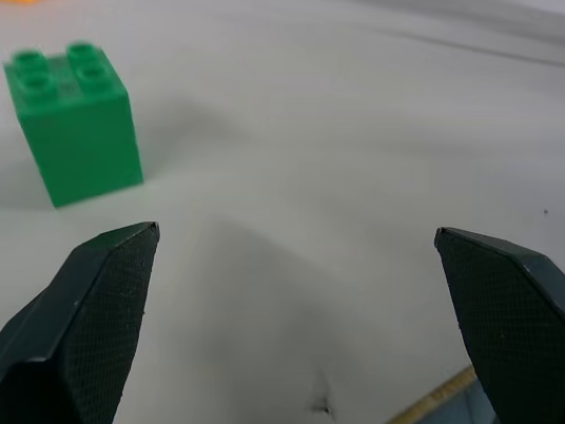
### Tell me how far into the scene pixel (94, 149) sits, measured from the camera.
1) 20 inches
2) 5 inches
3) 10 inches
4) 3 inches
2)

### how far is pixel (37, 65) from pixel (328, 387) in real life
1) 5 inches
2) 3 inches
1)

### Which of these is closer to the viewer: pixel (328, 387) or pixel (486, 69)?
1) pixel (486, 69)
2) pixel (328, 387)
2)

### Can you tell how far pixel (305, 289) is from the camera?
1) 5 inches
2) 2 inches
1)

